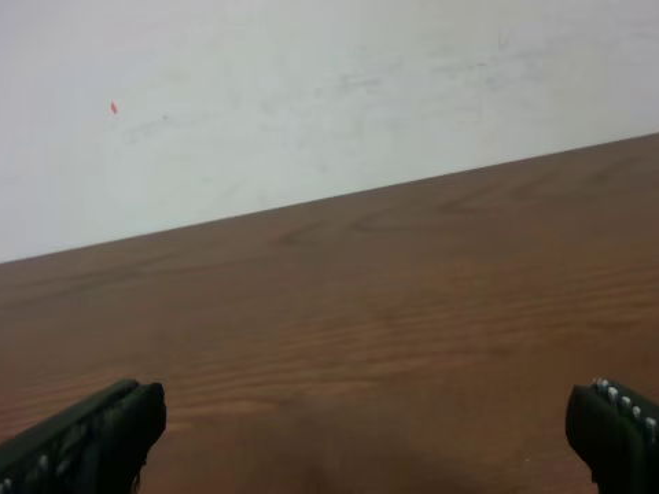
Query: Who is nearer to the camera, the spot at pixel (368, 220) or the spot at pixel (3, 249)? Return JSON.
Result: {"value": "spot at pixel (368, 220)"}
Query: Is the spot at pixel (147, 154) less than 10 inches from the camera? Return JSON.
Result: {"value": false}
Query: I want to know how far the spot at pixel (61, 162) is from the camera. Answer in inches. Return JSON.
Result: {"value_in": 22.8}
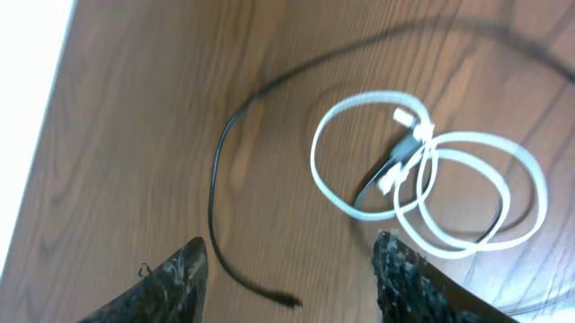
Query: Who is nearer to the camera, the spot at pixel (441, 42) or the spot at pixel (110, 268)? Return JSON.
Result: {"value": "spot at pixel (441, 42)"}
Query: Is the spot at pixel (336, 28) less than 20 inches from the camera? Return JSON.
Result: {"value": true}
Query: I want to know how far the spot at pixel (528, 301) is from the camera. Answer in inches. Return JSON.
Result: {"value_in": 9.0}
